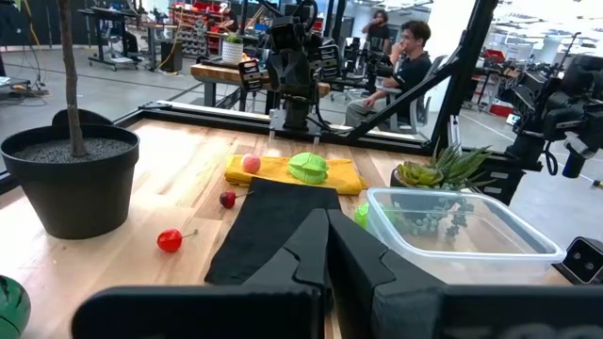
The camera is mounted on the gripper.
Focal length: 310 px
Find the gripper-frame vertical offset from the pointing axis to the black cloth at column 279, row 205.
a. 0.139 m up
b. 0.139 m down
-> b. 0.139 m down
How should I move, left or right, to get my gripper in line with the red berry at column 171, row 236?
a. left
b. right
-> a. left
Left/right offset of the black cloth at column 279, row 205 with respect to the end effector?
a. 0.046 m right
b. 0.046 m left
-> b. 0.046 m left
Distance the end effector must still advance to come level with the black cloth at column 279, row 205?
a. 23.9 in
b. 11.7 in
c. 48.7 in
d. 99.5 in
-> b. 11.7 in
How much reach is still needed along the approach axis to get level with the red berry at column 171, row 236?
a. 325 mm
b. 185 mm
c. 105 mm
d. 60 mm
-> b. 185 mm
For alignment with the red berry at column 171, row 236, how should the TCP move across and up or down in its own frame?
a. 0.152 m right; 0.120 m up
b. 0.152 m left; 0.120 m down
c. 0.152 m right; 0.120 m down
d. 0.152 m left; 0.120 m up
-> b. 0.152 m left; 0.120 m down
